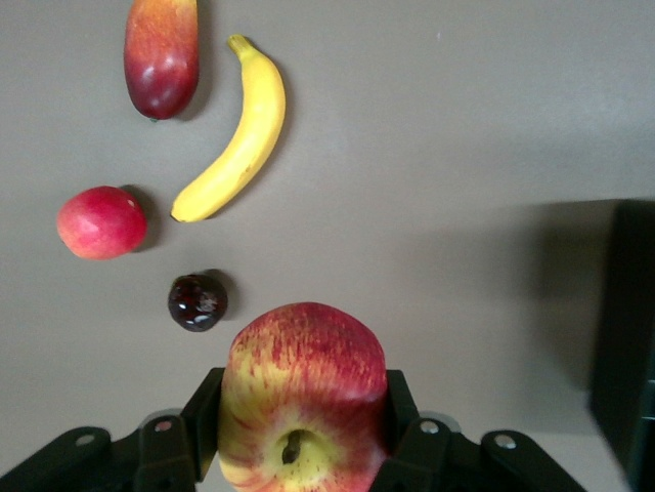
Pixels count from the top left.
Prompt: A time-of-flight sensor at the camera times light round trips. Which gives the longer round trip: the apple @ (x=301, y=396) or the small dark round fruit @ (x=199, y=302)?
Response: the small dark round fruit

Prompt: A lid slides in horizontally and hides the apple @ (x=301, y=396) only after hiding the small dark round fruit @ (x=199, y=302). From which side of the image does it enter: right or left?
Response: left

